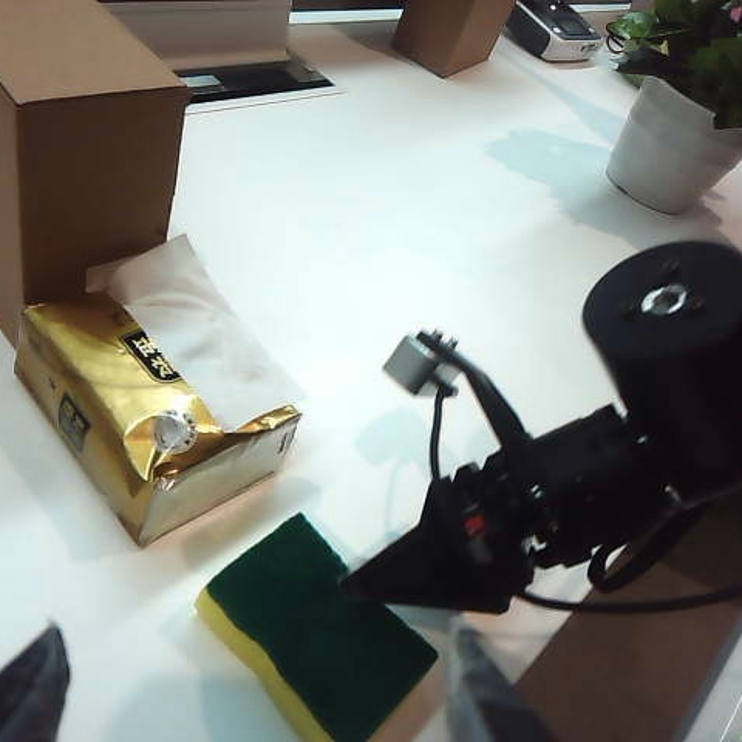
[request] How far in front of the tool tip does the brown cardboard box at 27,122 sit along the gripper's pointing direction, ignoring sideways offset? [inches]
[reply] 10.4
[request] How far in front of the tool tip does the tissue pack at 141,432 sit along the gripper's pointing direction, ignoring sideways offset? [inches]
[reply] 8.9
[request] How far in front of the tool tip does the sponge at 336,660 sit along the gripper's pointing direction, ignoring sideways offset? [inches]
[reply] 6.3
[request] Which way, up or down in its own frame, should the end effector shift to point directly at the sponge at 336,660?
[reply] down
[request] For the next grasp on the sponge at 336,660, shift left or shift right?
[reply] right
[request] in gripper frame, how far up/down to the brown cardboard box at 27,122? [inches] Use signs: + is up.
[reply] 1.0
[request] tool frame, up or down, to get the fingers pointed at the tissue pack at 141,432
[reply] down
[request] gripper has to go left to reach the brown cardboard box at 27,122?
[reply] Yep
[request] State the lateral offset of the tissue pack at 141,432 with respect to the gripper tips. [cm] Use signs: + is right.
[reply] -8.4
